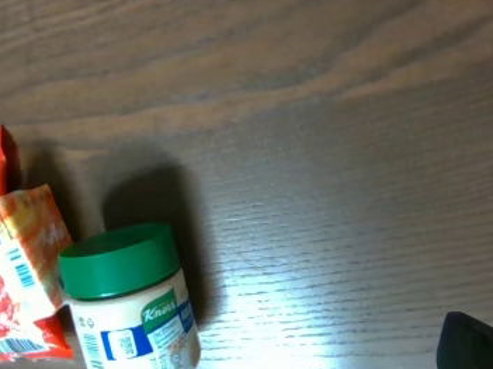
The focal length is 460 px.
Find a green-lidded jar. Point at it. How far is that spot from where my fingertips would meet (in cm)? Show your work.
Where the fingertips would meet: at (195, 363), depth ≈ 9.5 cm
Green-lidded jar: at (121, 268), depth ≈ 23.2 cm
Forward = object depth − fingertip depth = 23.2 − 9.5 = 13.7 cm
Right of the fingertips ≈ -3.8 cm
Down from the fingertips ≈ 0.2 cm
Straight-line distance = √(forward² + right² + down²) = √(13.7² + (-3.8)² + 0.2²) = 14.2 cm
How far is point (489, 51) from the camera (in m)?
0.22
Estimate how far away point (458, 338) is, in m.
0.09
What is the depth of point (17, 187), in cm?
30.4
